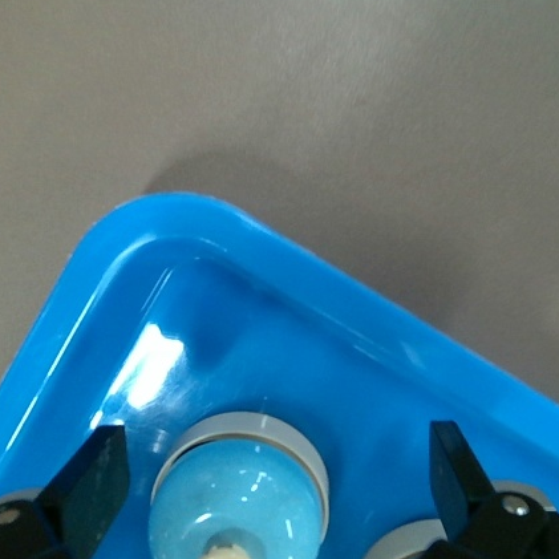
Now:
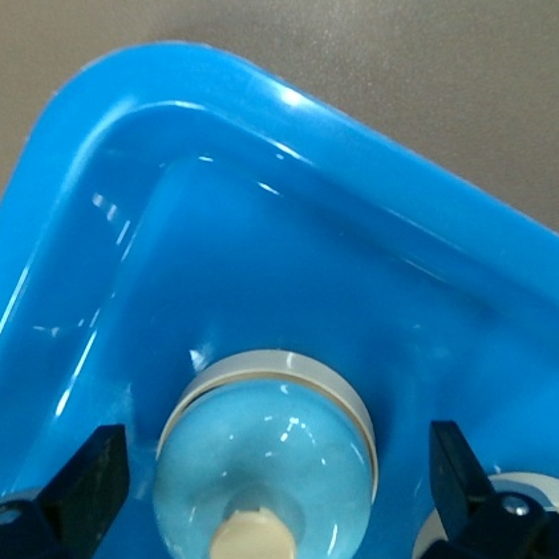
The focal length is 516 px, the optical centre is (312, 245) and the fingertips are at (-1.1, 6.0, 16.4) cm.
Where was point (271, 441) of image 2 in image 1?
[244, 490]
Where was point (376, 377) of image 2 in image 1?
[332, 437]
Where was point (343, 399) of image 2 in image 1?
[303, 456]
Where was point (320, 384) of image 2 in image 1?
[286, 445]
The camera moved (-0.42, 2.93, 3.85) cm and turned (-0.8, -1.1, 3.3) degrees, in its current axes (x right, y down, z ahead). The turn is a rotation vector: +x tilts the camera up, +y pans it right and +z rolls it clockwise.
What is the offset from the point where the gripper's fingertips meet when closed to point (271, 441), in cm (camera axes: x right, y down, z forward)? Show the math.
Match in image 1: (244, 490)
Lens distortion: small
Corrected for the turn = (244, 490) rotated by (0.8, 1.1, -3.3) degrees = (268, 484)
Parallax in y = 484 - 441 = 43 px
Pixels from centre = 484 - 245 = 239 px
Depth = (focal length * move down - pixels from centre * move ahead) / parallax = (516 * 2.93 - 239 * 3.85) / 43 = (1511.88 - 920.15) / 43 = 591.73 / 43 = 13.8 cm
Right of the camera = (x - centre x) * depth / focal length = (271 - 312) * 13.8 / 516 = -1.1 cm
Down from the camera = (y - centre y) * depth / focal length = (441 - 245) * 13.8 / 516 = 5.2 cm
Offset = (right, down, depth) - fingertips = (-1.1, 5.2, 13.8) - (-1.1, 6.0, 16.4) = (0.0, -0.8, -2.6) cm
Between the fingers? maybe
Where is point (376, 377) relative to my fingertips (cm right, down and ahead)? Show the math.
Match in image 1: (332, 437)
Lens distortion: small
Corrected for the turn = (332, 437) rotated by (0.8, 1.1, -3.3) degrees = (353, 427)
Parallax in y = 427 - 377 = 50 px
Pixels from centre = 427 - 245 = 182 px
Depth = (focal length * move down - pixels from centre * move ahead) / parallax = (516 * 2.93 - 182 * 3.85) / 50 = (1511.88 - 700.7) / 50 = 811.18 / 50 = 16.2 cm
Right of the camera = (x - centre x) * depth / focal length = (376 - 312) * 16.2 / 516 = 2.0 cm
Down from the camera = (y - centre y) * depth / focal length = (377 - 245) * 16.2 / 516 = 4.1 cm
Offset = (right, down, depth) - fingertips = (2.0, 4.1, 16.2) - (-1.1, 6.0, 16.4) = (3.1, -1.9, -0.2) cm
Between the fingers? maybe
